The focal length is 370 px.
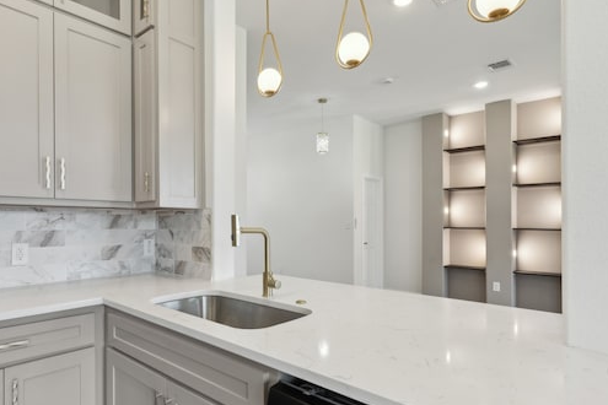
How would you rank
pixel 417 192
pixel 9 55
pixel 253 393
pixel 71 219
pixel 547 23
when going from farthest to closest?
1. pixel 417 192
2. pixel 547 23
3. pixel 71 219
4. pixel 9 55
5. pixel 253 393

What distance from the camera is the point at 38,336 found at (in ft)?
4.77

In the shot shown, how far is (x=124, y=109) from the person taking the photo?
2.08 m

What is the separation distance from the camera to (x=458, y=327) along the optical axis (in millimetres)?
1280

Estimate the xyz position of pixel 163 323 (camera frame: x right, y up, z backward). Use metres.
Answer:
(-0.52, -0.44, -1.29)

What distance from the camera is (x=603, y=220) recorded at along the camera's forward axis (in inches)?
41.0

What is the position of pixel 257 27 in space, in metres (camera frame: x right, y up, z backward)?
(-0.42, 1.52, -3.25)

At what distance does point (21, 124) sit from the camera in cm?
167

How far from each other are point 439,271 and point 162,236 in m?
4.60

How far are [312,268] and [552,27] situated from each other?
4.33 metres

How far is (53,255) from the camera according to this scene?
6.65ft

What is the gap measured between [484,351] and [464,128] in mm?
5580

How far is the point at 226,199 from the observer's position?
2.22m

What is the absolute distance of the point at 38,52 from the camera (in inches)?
68.3

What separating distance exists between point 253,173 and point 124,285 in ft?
17.4

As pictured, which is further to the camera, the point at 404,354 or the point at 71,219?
the point at 71,219

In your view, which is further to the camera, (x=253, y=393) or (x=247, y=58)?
(x=247, y=58)

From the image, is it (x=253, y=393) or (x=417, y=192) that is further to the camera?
(x=417, y=192)

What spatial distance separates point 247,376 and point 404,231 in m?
5.62

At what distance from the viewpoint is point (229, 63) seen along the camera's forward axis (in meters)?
2.25

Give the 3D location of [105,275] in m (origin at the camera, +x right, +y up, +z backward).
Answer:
(-1.29, -0.47, -2.25)

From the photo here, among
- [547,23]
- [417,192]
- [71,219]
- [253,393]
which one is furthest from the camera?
[417,192]

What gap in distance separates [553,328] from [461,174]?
508cm
